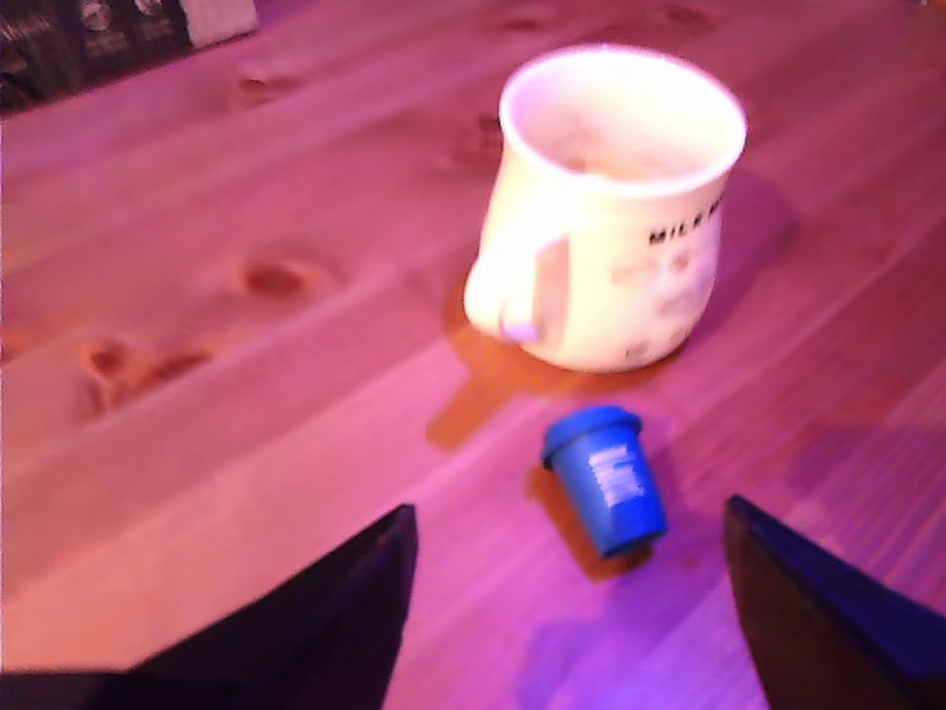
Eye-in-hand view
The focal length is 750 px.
camera range to the table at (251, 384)	11 inches
object length the coffee cup	5 inches
the coffee cup_width	3 inches
the coffee cup depth value	9 inches
